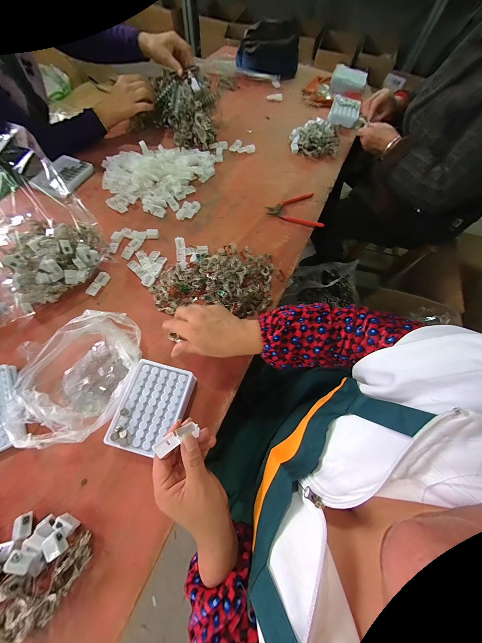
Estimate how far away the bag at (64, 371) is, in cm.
35.5
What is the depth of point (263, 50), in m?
0.740
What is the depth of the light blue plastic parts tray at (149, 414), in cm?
35.6
